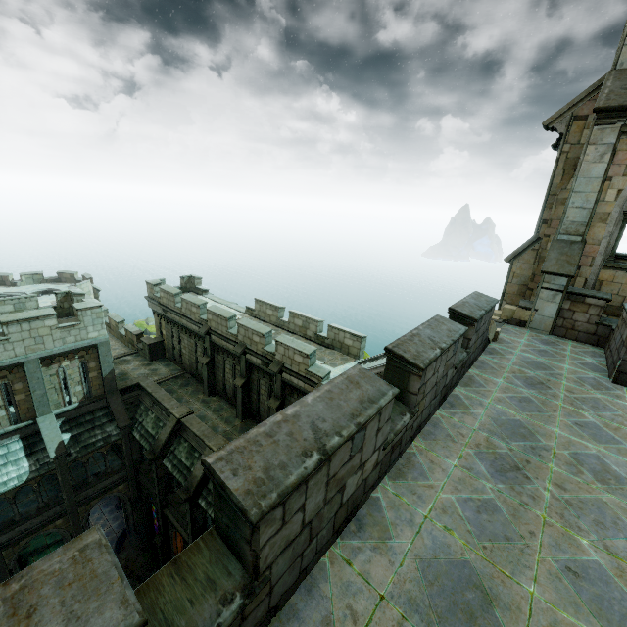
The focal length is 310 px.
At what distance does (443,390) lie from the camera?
6301mm

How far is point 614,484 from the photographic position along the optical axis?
489cm

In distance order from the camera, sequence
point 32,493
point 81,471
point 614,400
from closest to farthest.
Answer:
point 614,400
point 32,493
point 81,471

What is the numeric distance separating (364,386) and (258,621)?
242 centimetres

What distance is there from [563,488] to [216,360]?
1831cm

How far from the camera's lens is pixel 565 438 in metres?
5.86

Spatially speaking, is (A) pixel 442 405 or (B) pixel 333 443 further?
(A) pixel 442 405

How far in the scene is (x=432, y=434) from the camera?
5688 millimetres

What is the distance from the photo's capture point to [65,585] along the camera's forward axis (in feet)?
5.68

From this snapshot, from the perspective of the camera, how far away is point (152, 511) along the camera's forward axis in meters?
21.1

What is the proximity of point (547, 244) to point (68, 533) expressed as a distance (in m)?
28.4

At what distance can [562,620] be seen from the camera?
10.4 ft

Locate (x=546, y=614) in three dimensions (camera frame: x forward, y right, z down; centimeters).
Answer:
(321, 238, 308)

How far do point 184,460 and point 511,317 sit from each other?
17.0 meters

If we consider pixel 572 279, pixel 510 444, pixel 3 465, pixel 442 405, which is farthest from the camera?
pixel 3 465

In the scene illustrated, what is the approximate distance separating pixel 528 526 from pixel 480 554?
3.04 feet

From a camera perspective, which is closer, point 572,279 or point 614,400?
point 614,400

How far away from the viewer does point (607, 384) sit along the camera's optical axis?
7961 mm

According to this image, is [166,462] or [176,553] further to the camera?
[176,553]

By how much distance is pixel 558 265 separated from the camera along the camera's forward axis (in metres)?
10.4

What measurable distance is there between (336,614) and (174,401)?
18.0 metres

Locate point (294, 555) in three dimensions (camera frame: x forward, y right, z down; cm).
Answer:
(299, -18, 231)

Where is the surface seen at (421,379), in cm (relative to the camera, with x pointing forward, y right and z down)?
(484, 167, 102)
